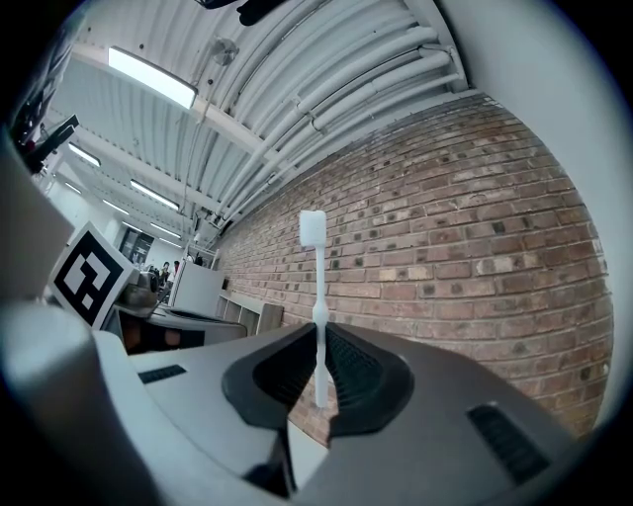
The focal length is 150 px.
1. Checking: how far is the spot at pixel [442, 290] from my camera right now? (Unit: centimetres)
36.5
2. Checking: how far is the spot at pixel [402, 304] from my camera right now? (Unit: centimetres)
43.0
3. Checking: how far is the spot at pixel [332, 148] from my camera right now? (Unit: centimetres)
108.2
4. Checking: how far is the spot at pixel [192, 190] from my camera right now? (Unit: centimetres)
214.8
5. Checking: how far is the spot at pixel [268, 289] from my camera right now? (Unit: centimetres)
97.1
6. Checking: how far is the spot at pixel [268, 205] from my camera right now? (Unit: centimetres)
162.9
